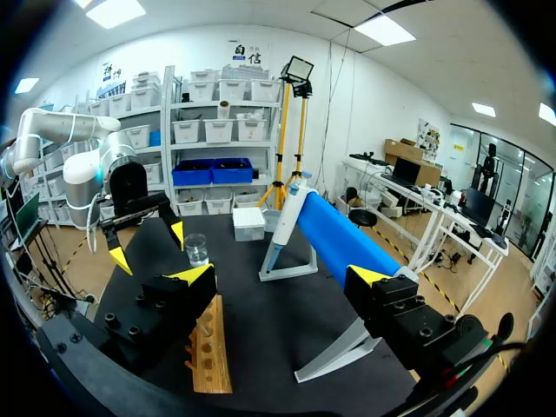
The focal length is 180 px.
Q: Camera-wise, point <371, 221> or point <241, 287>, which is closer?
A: point <241, 287>
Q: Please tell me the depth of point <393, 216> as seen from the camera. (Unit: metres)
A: 2.55 m
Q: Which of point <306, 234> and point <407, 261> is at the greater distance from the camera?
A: point <407, 261>
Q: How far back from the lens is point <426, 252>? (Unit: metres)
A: 1.29 m
